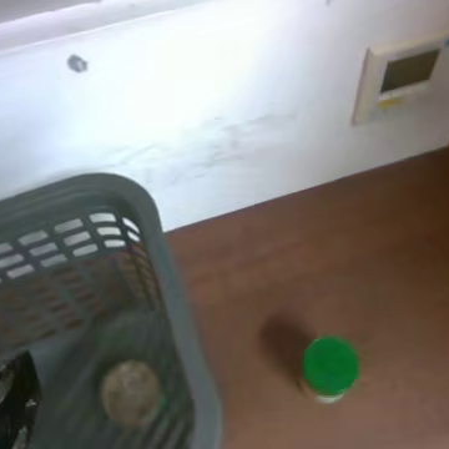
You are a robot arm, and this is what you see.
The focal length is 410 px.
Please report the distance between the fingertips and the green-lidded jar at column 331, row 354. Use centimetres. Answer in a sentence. The green-lidded jar at column 331, row 354 lies roughly 41.8 centimetres from the fingertips.
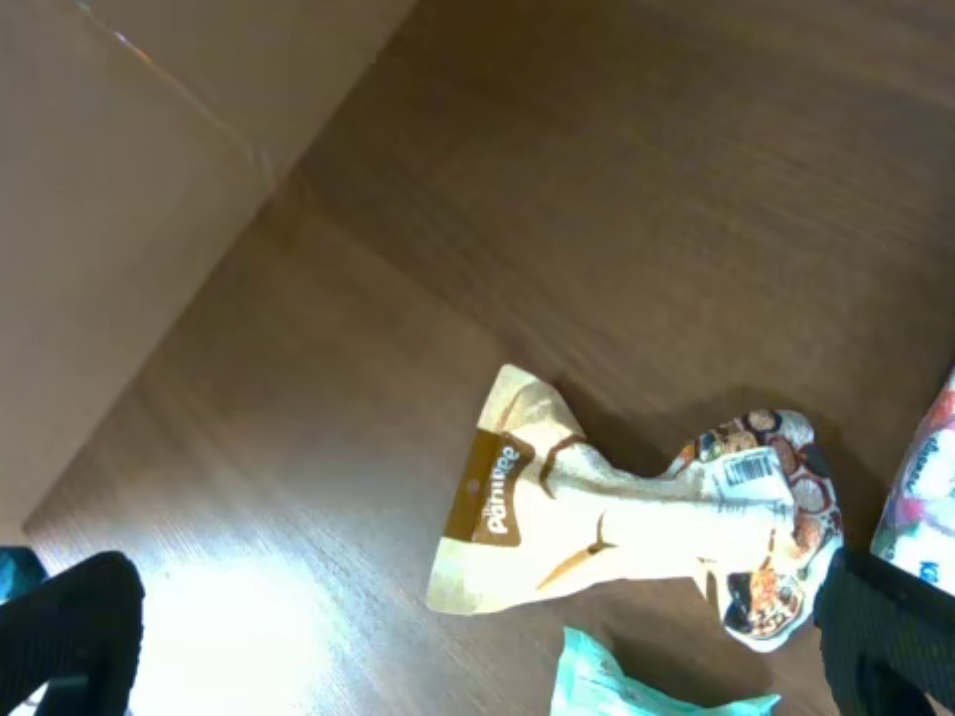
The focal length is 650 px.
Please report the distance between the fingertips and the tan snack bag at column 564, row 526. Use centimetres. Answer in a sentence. The tan snack bag at column 564, row 526 lies roughly 27.4 centimetres from the fingertips.
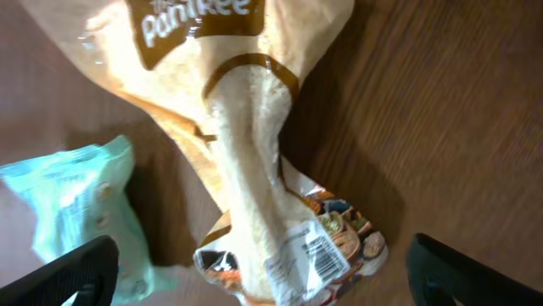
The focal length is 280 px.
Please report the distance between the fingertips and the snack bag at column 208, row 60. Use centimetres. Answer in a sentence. The snack bag at column 208, row 60 lies roughly 7.9 centimetres from the fingertips.
